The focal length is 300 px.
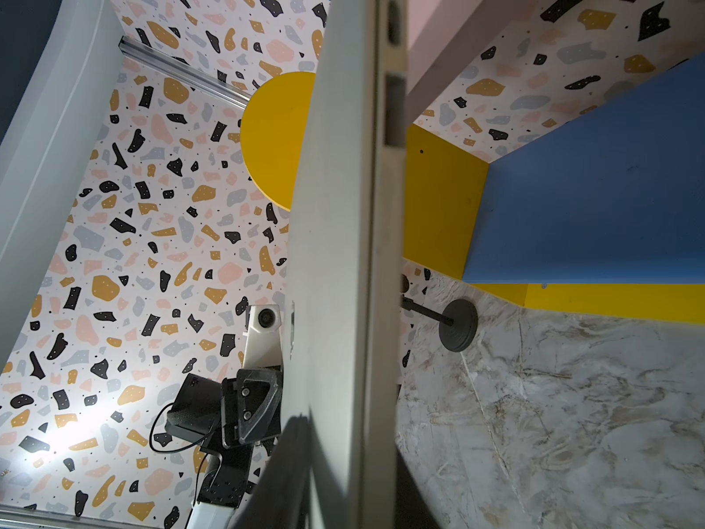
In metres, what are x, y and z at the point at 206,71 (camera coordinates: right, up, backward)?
(-0.368, 0.452, -0.723)

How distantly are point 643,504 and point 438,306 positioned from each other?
0.49m

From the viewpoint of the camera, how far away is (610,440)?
372mm

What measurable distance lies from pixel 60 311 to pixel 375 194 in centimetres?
94.3

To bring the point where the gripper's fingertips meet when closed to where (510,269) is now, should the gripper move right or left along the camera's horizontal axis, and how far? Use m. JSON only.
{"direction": "right", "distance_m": 0.215}

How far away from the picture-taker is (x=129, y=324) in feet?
2.34

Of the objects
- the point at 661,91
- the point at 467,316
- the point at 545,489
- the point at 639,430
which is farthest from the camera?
the point at 467,316

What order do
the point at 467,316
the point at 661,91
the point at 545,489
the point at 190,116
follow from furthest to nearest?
the point at 190,116 → the point at 467,316 → the point at 545,489 → the point at 661,91

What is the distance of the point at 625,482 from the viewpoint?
1.133 feet

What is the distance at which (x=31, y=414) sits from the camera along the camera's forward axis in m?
0.64

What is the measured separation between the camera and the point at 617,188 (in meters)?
0.31

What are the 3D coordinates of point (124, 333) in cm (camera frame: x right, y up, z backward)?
(-56.8, -15.9, -70.8)

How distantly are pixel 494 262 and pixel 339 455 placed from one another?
43.2cm

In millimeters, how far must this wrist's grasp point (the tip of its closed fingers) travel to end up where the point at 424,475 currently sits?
678

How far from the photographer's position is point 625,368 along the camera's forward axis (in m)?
0.38

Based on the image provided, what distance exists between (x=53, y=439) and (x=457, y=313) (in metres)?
0.97

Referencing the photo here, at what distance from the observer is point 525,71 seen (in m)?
0.50

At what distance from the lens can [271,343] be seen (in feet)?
1.12

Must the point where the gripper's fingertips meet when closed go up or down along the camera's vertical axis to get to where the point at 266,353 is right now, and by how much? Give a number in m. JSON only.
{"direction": "down", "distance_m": 0.046}

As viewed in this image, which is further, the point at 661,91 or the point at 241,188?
the point at 241,188

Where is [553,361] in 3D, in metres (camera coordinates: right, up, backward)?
(0.304, -0.137, -0.466)

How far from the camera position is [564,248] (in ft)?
1.13

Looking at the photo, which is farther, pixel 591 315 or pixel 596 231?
pixel 591 315

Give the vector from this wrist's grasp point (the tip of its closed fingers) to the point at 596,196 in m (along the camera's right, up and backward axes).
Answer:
(0.263, 0.117, -0.233)

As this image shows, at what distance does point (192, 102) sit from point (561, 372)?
0.96 m

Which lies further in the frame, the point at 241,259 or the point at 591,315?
the point at 241,259

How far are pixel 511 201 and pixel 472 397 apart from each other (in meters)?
0.36
